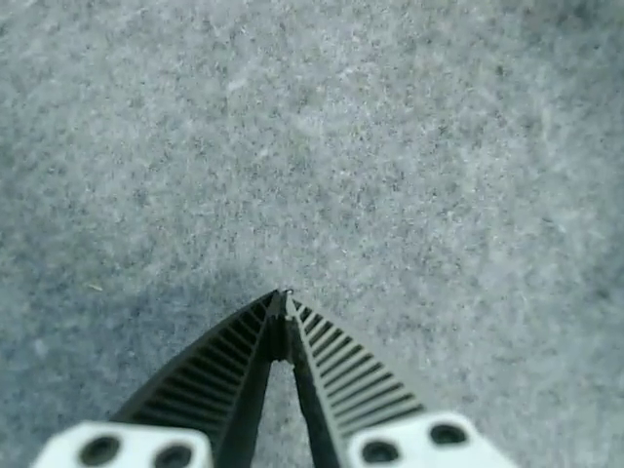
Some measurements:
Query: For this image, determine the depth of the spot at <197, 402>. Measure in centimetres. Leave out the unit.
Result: 8.6
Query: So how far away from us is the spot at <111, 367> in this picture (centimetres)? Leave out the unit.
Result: 13.6
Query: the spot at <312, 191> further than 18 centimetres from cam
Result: no
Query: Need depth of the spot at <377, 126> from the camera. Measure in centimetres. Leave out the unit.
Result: 14.2
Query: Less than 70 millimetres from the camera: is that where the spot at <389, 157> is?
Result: no
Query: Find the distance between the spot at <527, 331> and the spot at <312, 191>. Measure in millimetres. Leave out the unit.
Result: 78
